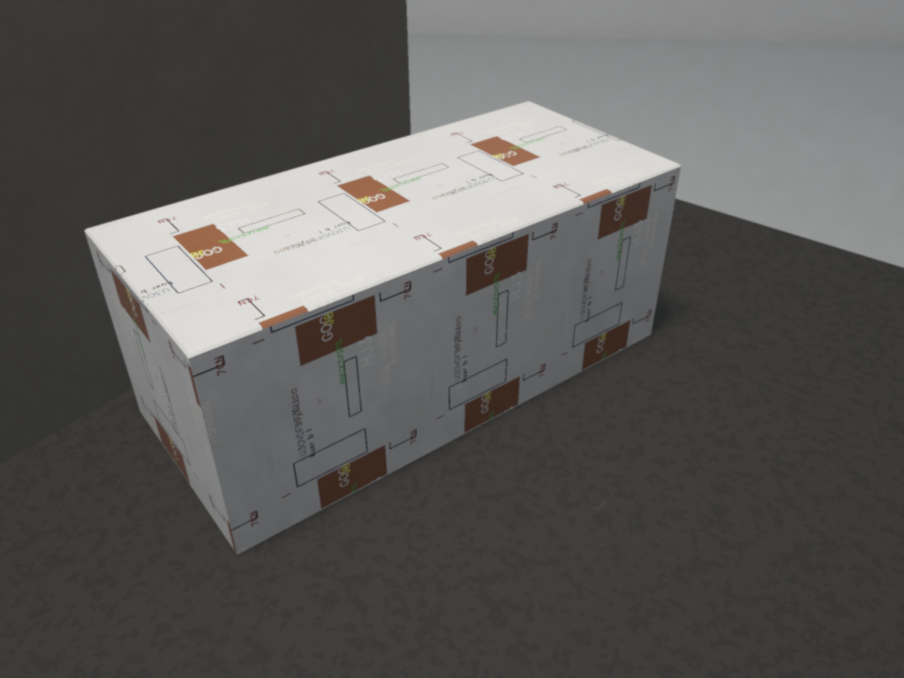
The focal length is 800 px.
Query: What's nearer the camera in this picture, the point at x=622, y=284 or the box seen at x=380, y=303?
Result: box seen at x=380, y=303
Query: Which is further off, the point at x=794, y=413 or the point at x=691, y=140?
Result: point at x=691, y=140
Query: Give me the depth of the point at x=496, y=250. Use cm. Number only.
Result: 30.9
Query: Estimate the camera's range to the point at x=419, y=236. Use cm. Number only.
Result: 30.5
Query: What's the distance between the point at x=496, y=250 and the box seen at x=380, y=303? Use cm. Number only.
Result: 5.4
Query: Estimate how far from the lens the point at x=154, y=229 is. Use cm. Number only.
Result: 30.9
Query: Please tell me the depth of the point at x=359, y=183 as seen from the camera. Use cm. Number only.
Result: 34.3
